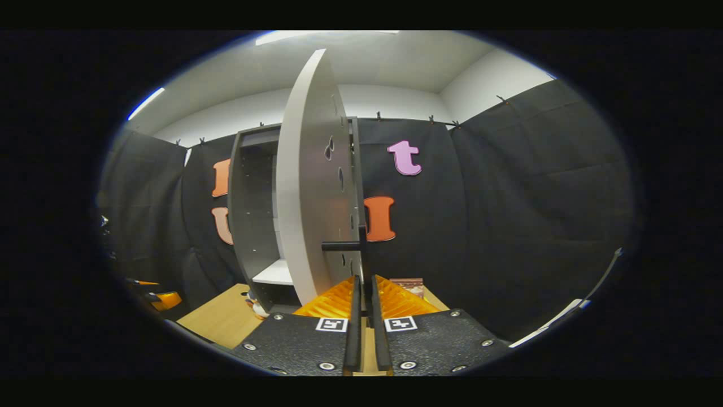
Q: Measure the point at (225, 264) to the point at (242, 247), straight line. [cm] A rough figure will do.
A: ~75 cm
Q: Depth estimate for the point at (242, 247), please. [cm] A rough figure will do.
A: ~49 cm
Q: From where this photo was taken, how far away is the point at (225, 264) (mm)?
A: ~888 mm
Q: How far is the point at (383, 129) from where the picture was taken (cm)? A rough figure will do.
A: ~101 cm
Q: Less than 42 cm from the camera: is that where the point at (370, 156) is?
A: no
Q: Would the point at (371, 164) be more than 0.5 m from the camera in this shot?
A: yes
